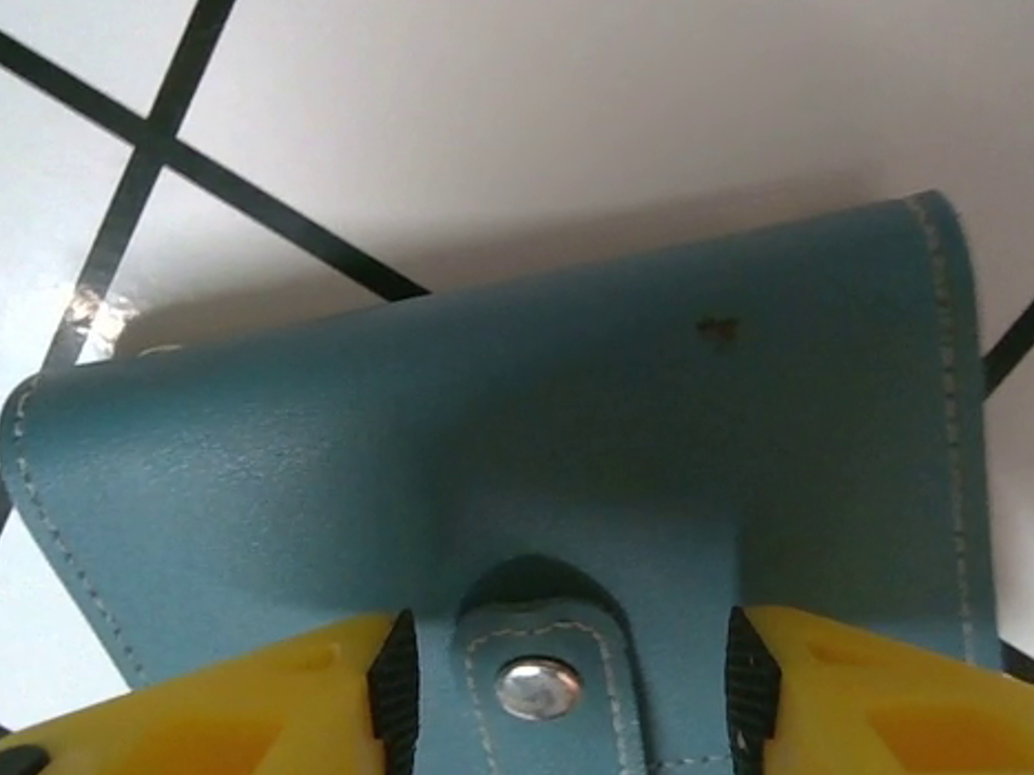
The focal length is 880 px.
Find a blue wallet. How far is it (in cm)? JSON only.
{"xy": [578, 461], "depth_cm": 9.2}
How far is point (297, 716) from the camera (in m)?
0.068
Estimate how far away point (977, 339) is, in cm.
8.6
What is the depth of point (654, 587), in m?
0.098
